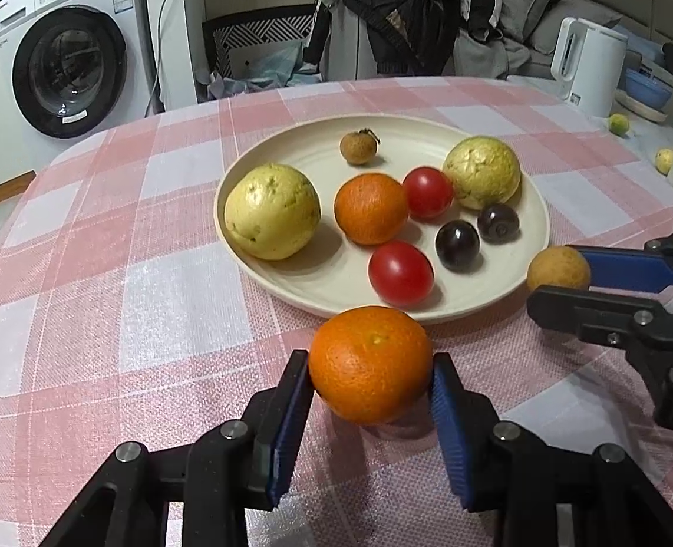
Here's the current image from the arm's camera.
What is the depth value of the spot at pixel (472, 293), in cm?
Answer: 17.5 cm
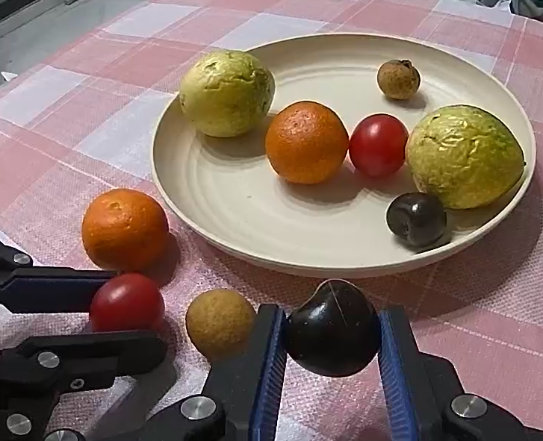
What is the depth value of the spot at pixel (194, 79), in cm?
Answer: 23.6 cm
